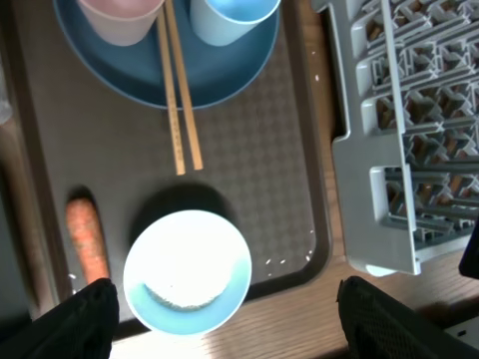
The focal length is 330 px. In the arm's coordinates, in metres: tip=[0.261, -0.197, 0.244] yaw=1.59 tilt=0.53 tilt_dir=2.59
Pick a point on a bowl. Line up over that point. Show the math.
Bowl: pixel (191, 244)
Going straight down, the gripper lands at: (150, 208)
Gap right in the picture ≈ 0.039 m
Gap up in the picture ≈ -0.036 m
Picture right, in the arm's axes = (cos(yaw), sin(yaw)) = (cos(1.59), sin(1.59)) = (-0.019, 1.000)
Picture up, in the arm's axes = (-sin(yaw), cos(yaw)) = (-1.000, -0.019)
Move = gap right × picture right + gap up × picture up = 0.039 × (-0.019, 1.000) + (-0.036) × (-1.000, -0.019) = (0.035, 0.040) m
New position = tip + move = (0.261, -0.197) + (0.035, 0.040) = (0.296, -0.157) m
Length of the move = √(0.035² + 0.040²) = 0.053 m
Lined up to begin with (within 0.02 m)? 0.053 ≥ 0.02, so no
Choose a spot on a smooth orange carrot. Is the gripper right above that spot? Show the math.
Smooth orange carrot: pixel (82, 219)
Going straight down, the gripper lands at: (150, 208)
Gap right in the picture ≈ -0.063 m
Gap up in the picture ≈ -0.006 m
Picture right, in the arm's axes = (cos(yaw), sin(yaw)) = (cos(1.59), sin(1.59)) = (-0.019, 1.000)
Picture up, in the arm's axes = (-sin(yaw), cos(yaw)) = (-1.000, -0.019)
Move = gap right × picture right + gap up × picture up = -0.063 × (-0.019, 1.000) + (-0.006) × (-1.000, -0.019) = (0.007, -0.063) m
New position = tip + move = (0.261, -0.197) + (0.007, -0.063) = (0.268, -0.260) m
Length of the move = √(0.007² + (-0.063)²) = 0.063 m
Lined up (within 0.02 m)? 0.063 ≥ 0.02, so no
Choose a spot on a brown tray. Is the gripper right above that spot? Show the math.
Brown tray: pixel (98, 136)
Going straight down, the gripper lands at: (150, 208)
Gap right in the picture ≈ -0.052 m
Gap up in the picture ≈ 0.072 m
Picture right, in the arm's axes = (cos(yaw), sin(yaw)) = (cos(1.59), sin(1.59)) = (-0.019, 1.000)
Picture up, in the arm's axes = (-sin(yaw), cos(yaw)) = (-1.000, -0.019)
Move = gap right × picture right + gap up × picture up = -0.052 × (-0.019, 1.000) + 0.072 × (-1.000, -0.019) = (-0.071, -0.053) m
New position = tip + move = (0.261, -0.197) + (-0.071, -0.053) = (0.190, -0.250) m
Length of the move = √((-0.071)² + (-0.053)²) = 0.089 m
Lined up (within 0.02 m)? 0.089 ≥ 0.02, so no
